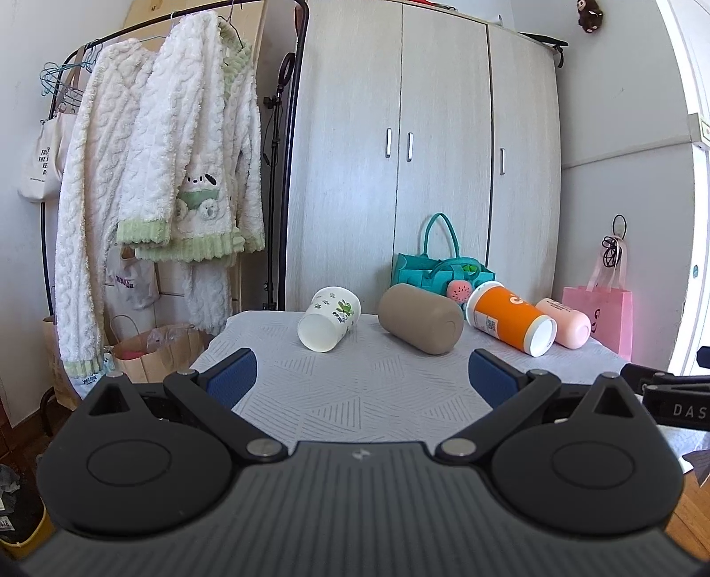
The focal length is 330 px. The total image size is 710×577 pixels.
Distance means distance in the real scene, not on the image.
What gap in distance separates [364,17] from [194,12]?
584 millimetres

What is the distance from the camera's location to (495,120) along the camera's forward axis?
1.05 meters

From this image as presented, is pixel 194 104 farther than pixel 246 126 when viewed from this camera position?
No

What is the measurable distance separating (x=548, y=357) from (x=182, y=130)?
0.77m

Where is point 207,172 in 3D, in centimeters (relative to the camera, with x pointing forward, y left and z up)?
(66.4, 33.8, 22.4)

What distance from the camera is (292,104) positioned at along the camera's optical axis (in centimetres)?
92.7

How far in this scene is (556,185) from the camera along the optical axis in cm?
112.7

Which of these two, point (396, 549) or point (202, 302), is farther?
point (202, 302)

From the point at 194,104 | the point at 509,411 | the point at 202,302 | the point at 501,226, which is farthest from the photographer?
the point at 501,226

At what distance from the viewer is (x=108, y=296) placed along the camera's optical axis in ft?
3.60

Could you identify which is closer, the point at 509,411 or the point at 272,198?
the point at 509,411

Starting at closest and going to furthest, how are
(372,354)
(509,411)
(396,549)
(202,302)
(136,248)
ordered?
1. (396,549)
2. (509,411)
3. (372,354)
4. (136,248)
5. (202,302)

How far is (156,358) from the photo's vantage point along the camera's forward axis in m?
0.80

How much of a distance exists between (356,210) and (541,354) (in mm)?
750

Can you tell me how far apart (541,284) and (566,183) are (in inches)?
17.10

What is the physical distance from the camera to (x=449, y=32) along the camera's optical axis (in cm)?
96.5

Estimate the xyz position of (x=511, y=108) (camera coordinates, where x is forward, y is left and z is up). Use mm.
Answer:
(1049, -582, 625)

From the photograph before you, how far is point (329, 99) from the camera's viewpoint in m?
0.96

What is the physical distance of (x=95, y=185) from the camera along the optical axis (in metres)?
0.62

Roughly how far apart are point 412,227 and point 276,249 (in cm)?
50.9

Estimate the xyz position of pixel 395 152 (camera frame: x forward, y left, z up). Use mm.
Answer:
(1024, -120, 392)

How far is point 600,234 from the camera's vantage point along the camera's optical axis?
939 mm

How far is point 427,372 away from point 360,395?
3.76 inches
